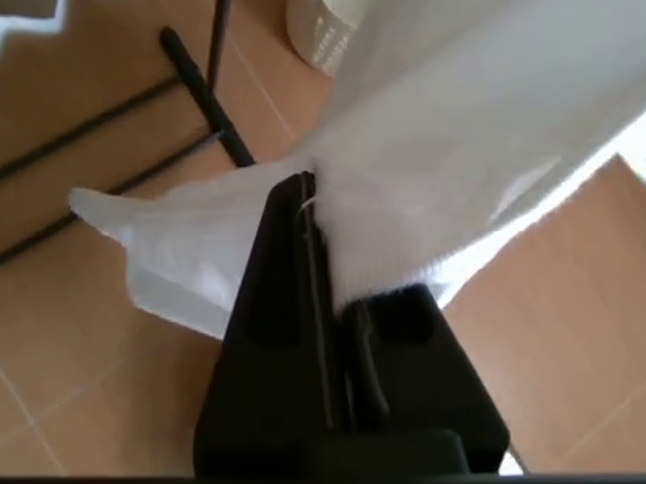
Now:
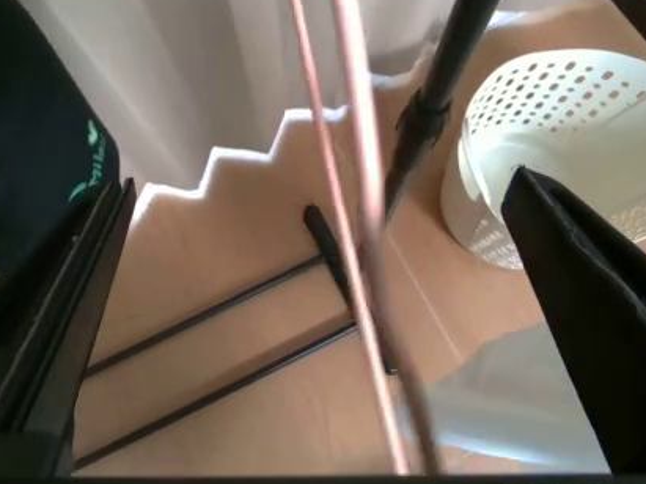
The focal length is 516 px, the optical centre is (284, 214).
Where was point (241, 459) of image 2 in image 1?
[123, 262]
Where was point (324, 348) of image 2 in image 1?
[190, 160]
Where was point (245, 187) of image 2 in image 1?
[102, 16]
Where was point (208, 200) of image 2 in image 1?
[64, 32]
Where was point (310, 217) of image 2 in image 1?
[166, 38]
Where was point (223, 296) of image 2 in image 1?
[89, 120]
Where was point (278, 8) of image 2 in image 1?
out of view
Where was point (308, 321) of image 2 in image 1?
[173, 137]
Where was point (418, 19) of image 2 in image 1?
out of view
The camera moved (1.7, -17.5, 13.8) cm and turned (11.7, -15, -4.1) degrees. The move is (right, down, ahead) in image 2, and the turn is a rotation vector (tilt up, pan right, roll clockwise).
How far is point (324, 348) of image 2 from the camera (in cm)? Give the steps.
In image 1: (190, 160)
Lens distortion: small
Corrected for the turn = (190, 160) rotated by (-11.7, 15, 4.1) degrees = (327, 265)
Parallax in y = 265 - 348 = -83 px
Pixels from centre = 265 - 214 = 51 px
Depth = (focal length * move down - pixels from centre * move ahead) / parallax = (516 * (-17.5) - 51 * 13.8) / (-83) = (-9030 - 703.8) / (-83) = -9733.8 / (-83) = 117.3 cm
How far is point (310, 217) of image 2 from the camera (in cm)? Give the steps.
In image 1: (166, 38)
Lens distortion: small
Corrected for the turn = (166, 38) rotated by (-11.7, 15, 4.1) degrees = (314, 150)
Parallax in y = 150 - 217 = -67 px
Pixels from centre = 150 - 214 = -64 px
Depth = (focal length * move down - pixels from centre * move ahead) / parallax = (516 * (-17.5) - (-64) * 13.8) / (-67) = (-9030 - (-883.2)) / (-67) = -8146.8 / (-67) = 121.6 cm
